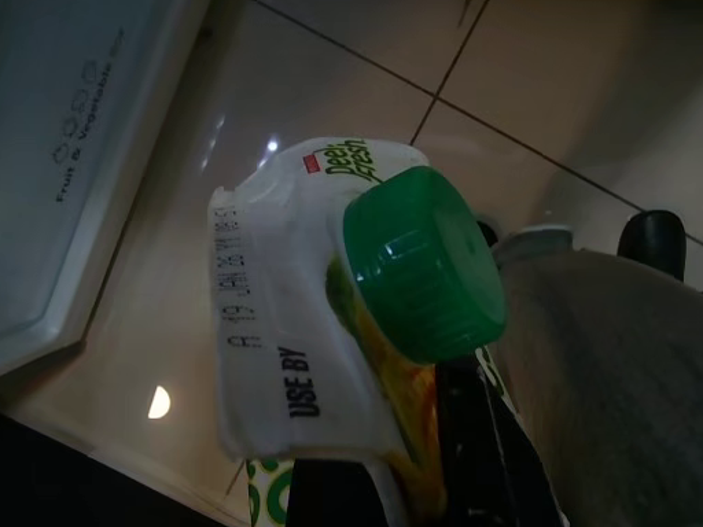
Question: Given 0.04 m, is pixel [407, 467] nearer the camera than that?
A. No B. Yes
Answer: A

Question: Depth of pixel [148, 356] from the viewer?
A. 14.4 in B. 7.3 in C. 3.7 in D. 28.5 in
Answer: D

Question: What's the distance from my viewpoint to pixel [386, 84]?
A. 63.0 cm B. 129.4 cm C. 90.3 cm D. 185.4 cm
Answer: A

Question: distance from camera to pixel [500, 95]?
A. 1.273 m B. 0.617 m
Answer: B

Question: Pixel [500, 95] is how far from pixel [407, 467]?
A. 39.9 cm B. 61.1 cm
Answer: B

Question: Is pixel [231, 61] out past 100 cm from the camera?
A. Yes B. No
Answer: B

